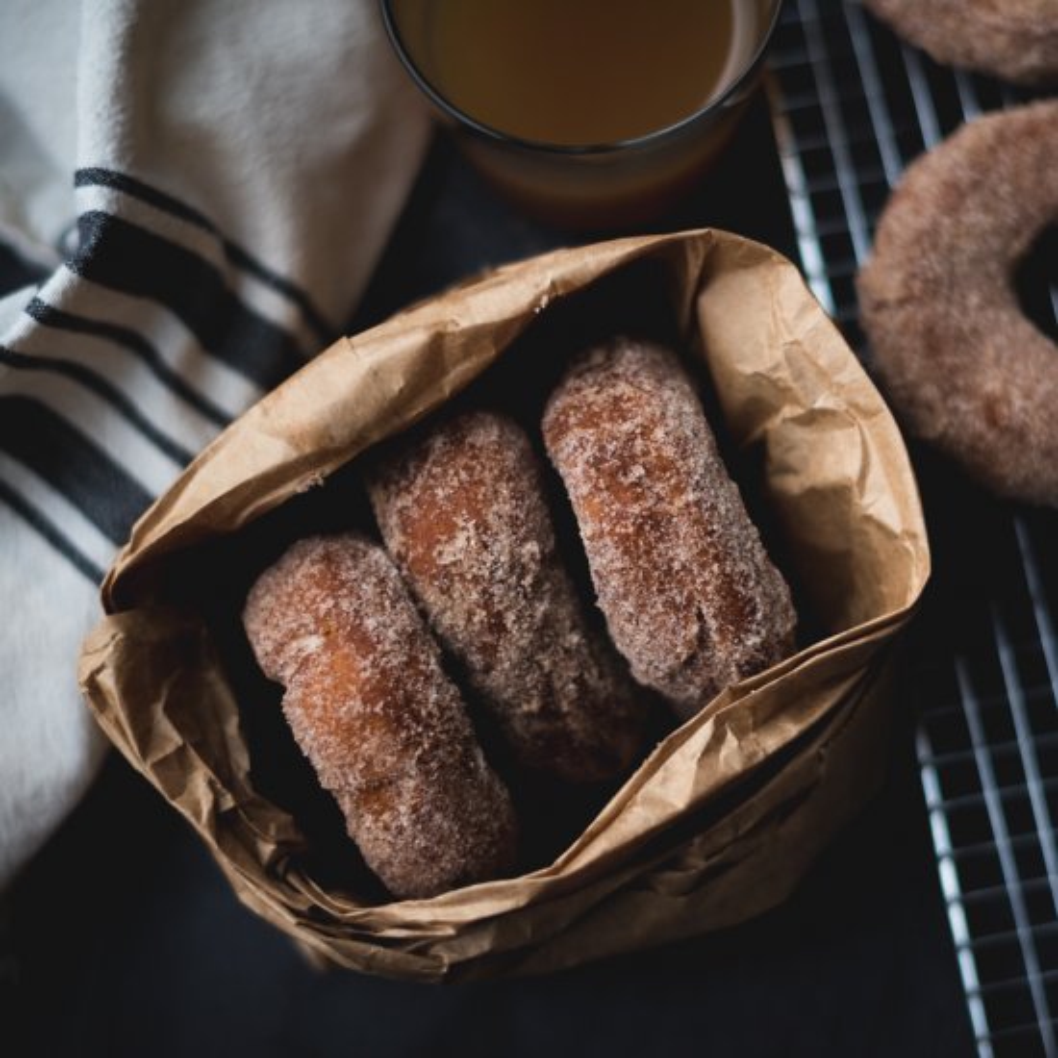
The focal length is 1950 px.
- width of the brown paper bag at x=699, y=774, in cm?
- 19.0 cm
- Report the depth value at the brown paper bag at x=699, y=774. Measure in cm.
- 43.0 cm
- how long the cinnamon sugar doughnut at x=666, y=528 is, in cm?
- 7.9 cm
- what is distance of the cinnamon sugar doughnut at x=666, y=528 to the camera
Measure in cm.
- 42.8 cm
